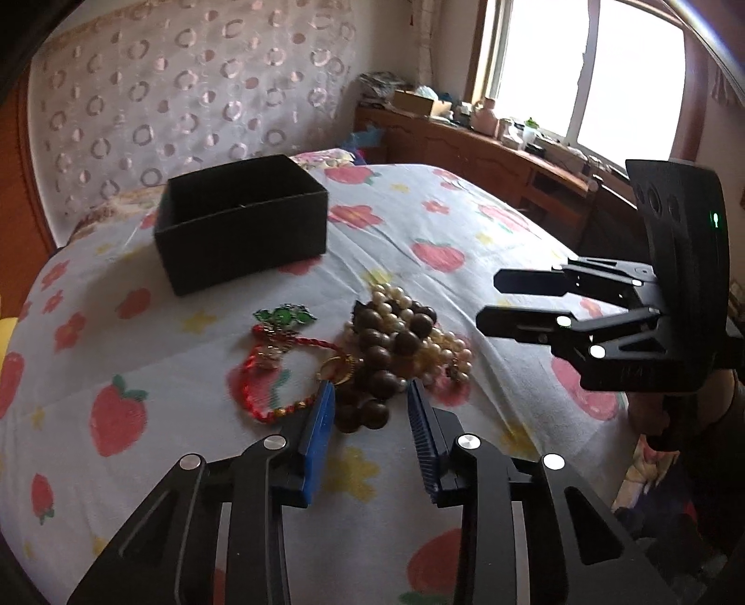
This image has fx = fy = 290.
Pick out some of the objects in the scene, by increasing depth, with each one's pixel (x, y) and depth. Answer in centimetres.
1. red beaded bracelet: [264, 355], 14.9 cm
2. black box: [217, 225], 16.0 cm
3. wooden cabinet: [559, 200], 100.3 cm
4. cardboard box: [559, 155], 114.3 cm
5. pink vase: [484, 120], 129.7 cm
6. cardboard box: [411, 103], 144.9 cm

